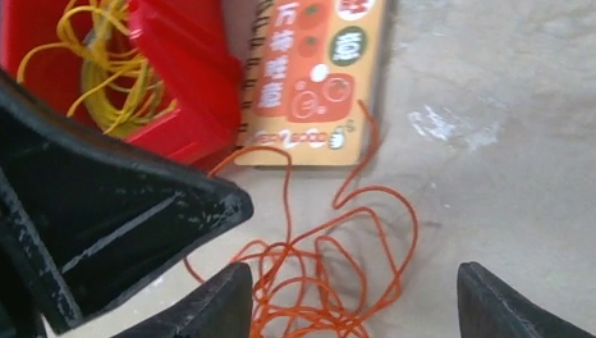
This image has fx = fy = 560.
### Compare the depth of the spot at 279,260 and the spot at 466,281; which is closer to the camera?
The spot at 466,281

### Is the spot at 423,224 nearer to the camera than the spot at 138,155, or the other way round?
The spot at 138,155

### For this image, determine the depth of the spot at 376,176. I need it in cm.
26.4 cm

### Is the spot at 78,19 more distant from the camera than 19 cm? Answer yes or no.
Yes

